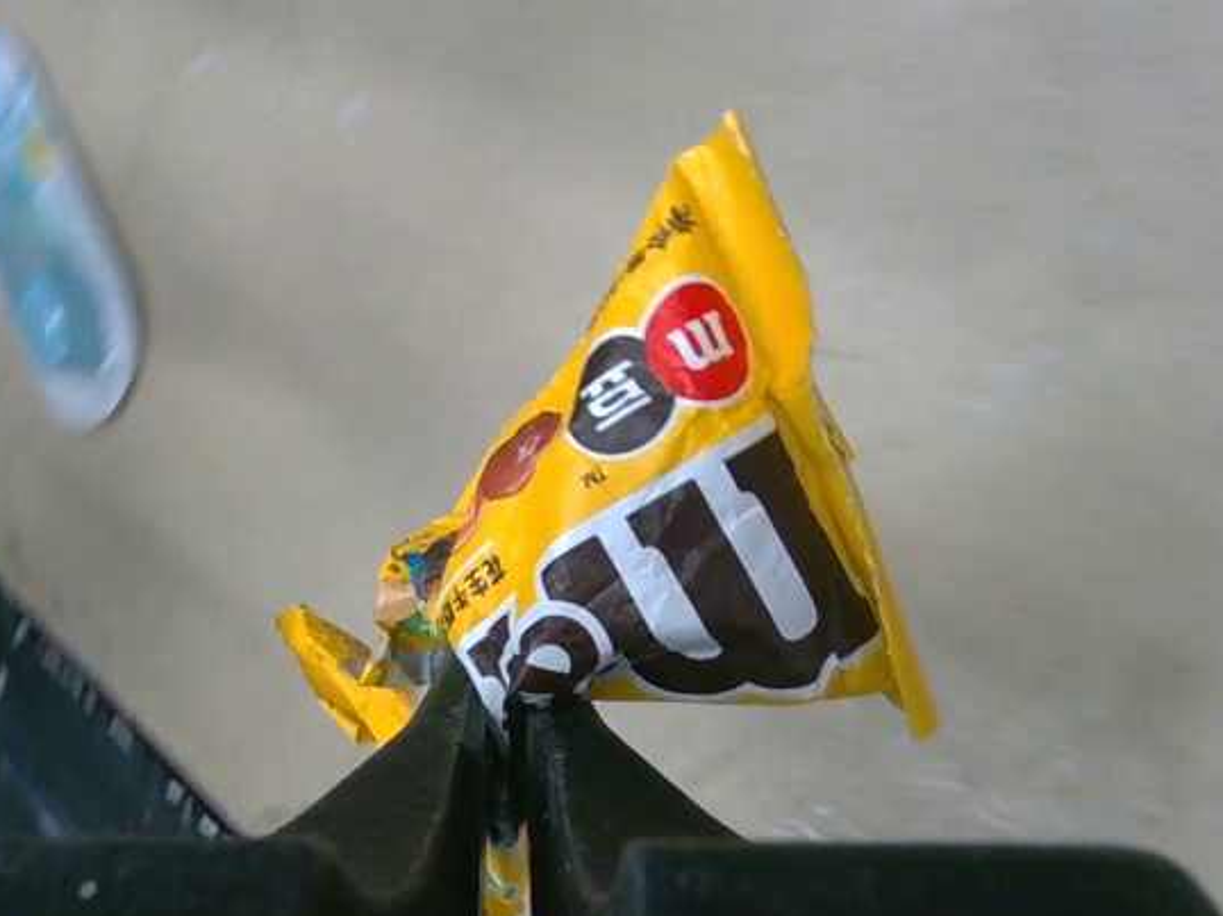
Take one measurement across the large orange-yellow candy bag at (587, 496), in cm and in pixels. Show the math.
Physical size ~ 4.6 cm
Edges: (446, 539), (832, 423)
Size in pixels = sqrt((832 - 446)**2 + (539 - 423)**2) = 403 px
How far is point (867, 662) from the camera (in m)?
0.107
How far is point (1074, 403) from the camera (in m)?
0.182
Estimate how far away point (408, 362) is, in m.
0.274
